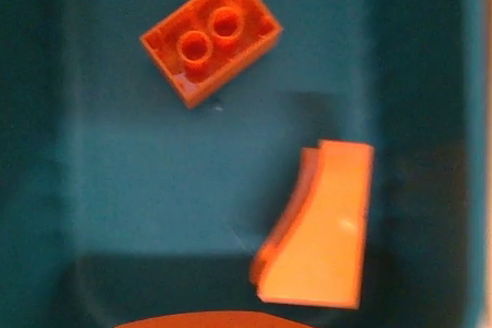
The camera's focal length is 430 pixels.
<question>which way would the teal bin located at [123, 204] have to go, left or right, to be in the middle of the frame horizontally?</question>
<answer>Right.</answer>
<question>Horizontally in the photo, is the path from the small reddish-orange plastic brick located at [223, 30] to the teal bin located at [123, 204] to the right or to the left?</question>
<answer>Left.</answer>
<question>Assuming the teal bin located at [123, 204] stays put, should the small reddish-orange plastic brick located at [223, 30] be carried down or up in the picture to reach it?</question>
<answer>Down.</answer>
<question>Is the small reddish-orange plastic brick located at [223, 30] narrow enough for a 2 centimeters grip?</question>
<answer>No.</answer>
